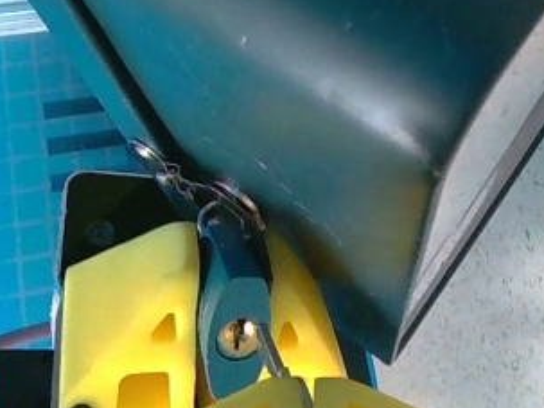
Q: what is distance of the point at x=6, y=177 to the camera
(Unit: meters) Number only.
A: 0.782
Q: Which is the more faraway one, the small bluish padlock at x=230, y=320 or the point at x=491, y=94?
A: small bluish padlock at x=230, y=320
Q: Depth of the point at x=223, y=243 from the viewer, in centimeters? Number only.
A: 13.3
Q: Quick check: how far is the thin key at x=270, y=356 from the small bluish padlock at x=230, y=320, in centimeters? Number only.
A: 1.1
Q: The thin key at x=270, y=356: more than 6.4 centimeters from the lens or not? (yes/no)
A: Yes
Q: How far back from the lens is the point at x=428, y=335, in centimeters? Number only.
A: 48.3
